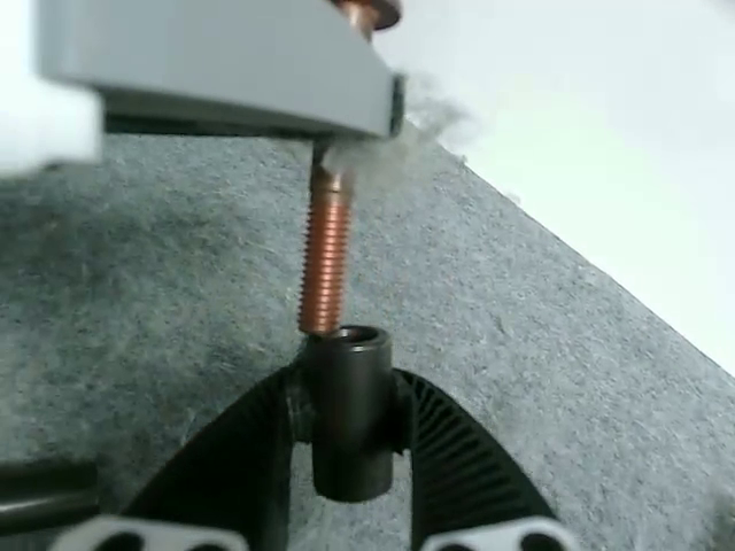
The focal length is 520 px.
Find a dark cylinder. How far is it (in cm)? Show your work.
Location: (348, 367)
Edge pixels: (315, 415), (387, 412)
Size in pixels = √((387 − 315)² + (415 − 412)²) = 72 px
Physical size ≈ 1.5 cm
Distance from the camera = focal length × physical size / size in pixels = 520 × 1.5 / 72 = 10.8 cm
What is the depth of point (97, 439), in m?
0.181
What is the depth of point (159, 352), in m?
0.214
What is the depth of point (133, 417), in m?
0.191
